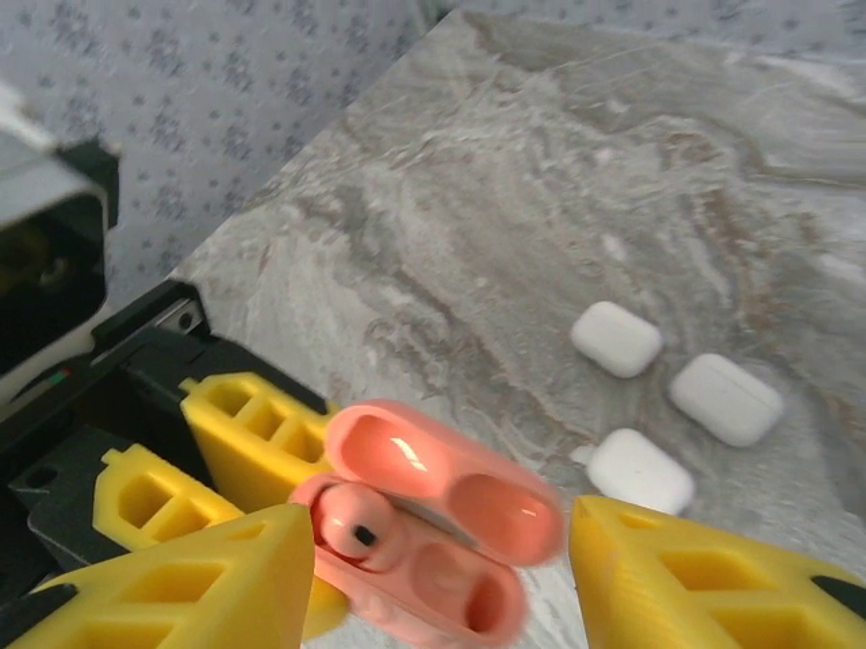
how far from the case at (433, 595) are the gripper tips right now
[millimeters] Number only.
35
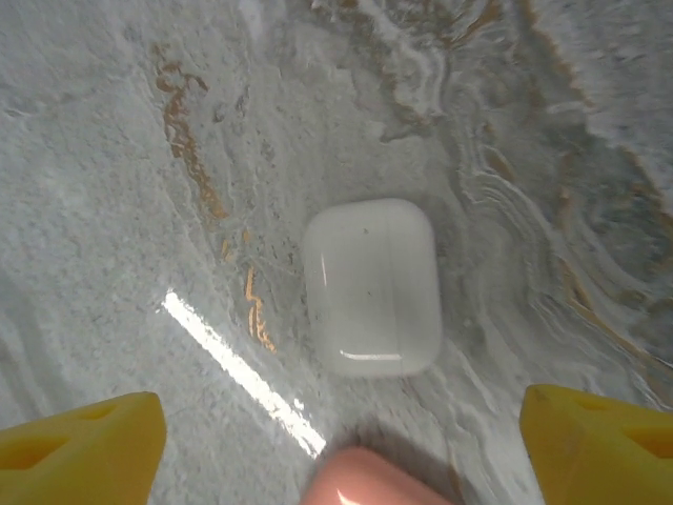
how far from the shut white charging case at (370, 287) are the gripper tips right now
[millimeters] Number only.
48
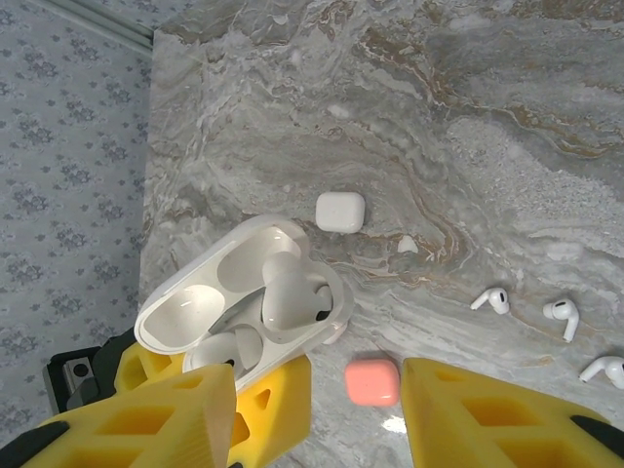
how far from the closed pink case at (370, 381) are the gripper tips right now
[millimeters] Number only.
313
